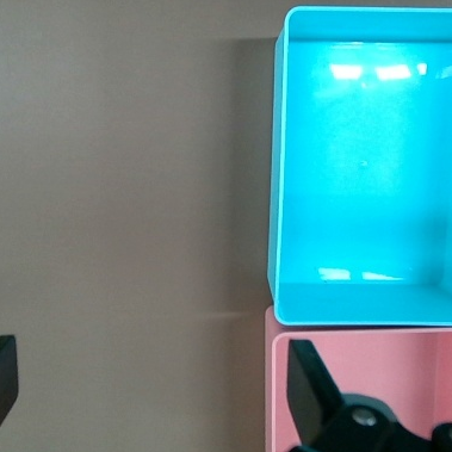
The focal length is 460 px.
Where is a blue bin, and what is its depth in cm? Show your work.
Pixel: (278, 167)
Opposite edges: (395, 324), (405, 8)
Span in pixels = sqrt((405 - 395)^2 + (324 - 8)^2) = 316 px
Real span ≈ 32.0 cm
Depth = focal length * real span / span in pixels = 460 * 32.0 / 316 = 46.6 cm
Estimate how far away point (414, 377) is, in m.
0.585
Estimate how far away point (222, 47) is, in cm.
54.6
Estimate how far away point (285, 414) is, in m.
0.591
